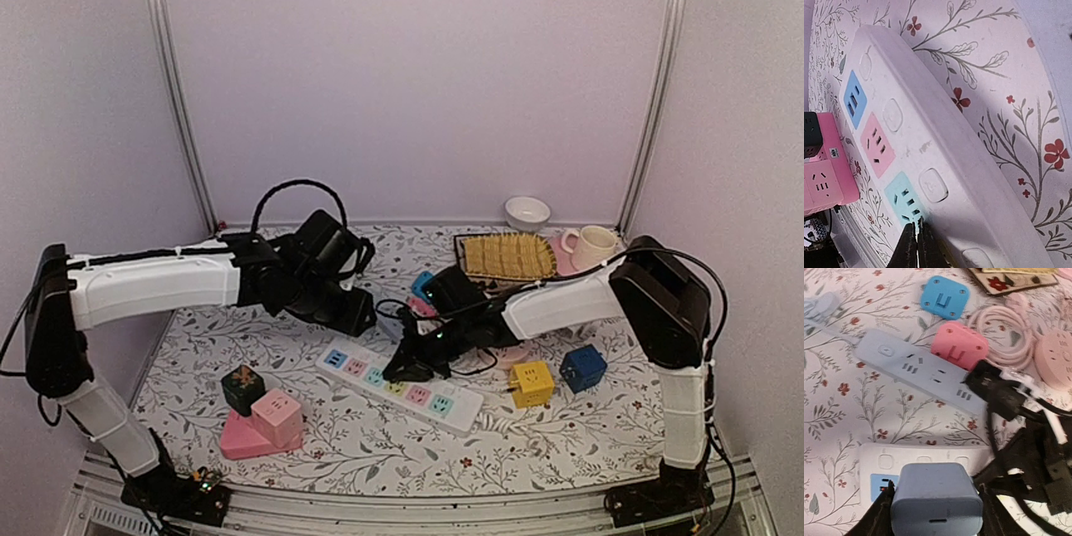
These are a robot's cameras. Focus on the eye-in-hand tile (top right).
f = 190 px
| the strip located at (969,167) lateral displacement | right 2.1 centimetres |
